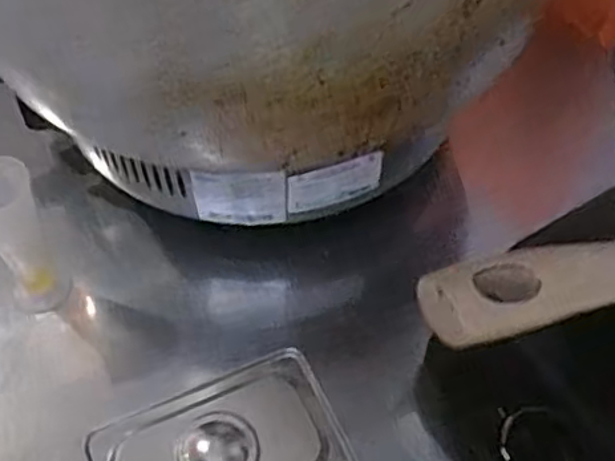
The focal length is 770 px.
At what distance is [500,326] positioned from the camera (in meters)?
0.282

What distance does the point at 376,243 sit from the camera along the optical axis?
0.682 metres

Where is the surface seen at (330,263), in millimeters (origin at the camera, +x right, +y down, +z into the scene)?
(19, 29, 686)

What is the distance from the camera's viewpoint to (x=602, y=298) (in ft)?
1.036

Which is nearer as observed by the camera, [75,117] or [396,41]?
[396,41]

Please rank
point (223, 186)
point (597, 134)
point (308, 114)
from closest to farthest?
point (308, 114) → point (223, 186) → point (597, 134)

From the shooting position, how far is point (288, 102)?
16.80 inches

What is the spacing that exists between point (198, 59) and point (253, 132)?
0.198 feet

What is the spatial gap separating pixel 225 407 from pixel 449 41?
11.87 inches

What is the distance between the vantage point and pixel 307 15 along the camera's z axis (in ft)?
1.256

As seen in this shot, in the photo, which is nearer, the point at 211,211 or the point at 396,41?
the point at 396,41

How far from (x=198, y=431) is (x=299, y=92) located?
26.6 centimetres

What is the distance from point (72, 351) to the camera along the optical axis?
59.5cm

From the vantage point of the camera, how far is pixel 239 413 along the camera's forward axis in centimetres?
55.9

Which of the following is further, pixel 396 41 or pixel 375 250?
pixel 375 250

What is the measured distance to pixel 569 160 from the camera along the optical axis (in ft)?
2.691

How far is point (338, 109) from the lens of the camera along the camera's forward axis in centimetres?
44.2

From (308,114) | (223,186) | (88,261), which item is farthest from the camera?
(88,261)

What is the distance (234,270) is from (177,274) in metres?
0.051

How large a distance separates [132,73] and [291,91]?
0.092m

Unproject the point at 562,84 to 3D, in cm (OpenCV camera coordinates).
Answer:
(25.8, -14.9, 80.7)

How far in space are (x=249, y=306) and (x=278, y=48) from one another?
1.112 ft

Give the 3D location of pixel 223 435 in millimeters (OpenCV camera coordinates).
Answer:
(-61, 147, 550)
